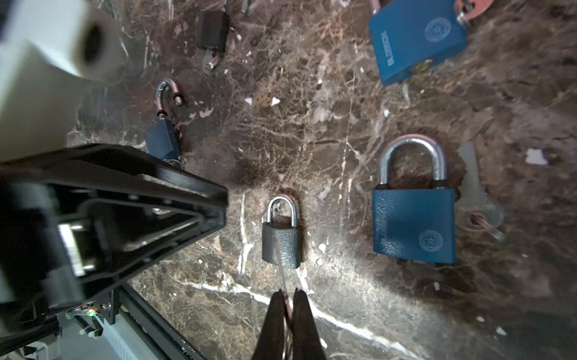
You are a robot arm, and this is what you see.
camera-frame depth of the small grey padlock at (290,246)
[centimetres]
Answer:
14.6 cm
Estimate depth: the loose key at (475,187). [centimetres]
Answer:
9.9 cm
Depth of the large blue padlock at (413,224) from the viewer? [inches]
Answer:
4.1 in
